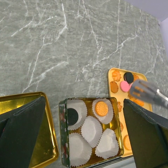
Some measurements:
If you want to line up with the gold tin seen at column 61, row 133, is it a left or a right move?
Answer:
left
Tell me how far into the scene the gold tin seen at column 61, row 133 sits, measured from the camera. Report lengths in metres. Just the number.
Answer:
0.349
